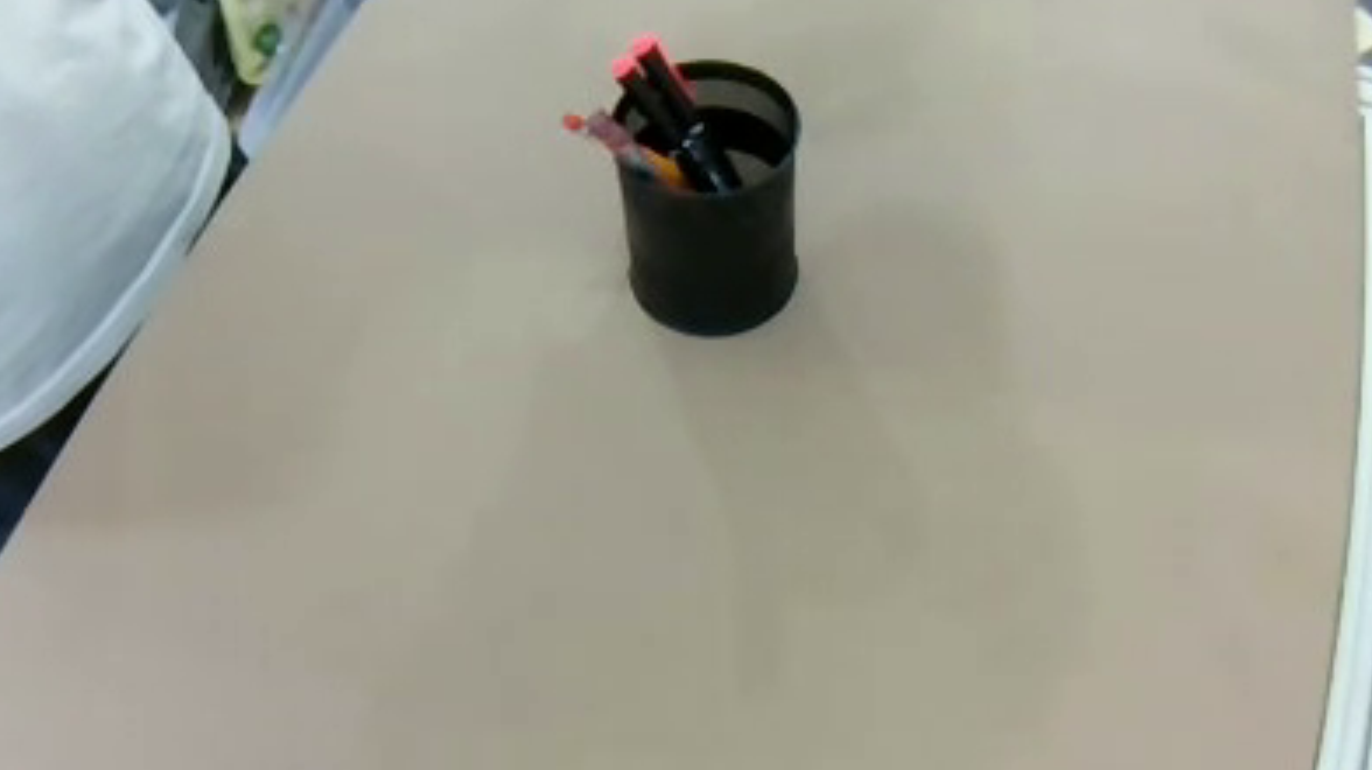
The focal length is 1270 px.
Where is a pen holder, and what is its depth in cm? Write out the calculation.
Pixel: (712, 253)
Edge pixels: (706, 334), (712, 61)
Size in pixels = √((712 − 706)² + (334 − 61)²) = 273 px
Real size ≈ 12.7 cm
Distance = focal length × real size / size in pixels = 1270 × 12.7 / 273 = 59.1 cm
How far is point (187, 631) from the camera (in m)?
0.564
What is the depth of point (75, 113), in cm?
70.9
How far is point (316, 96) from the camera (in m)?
0.716
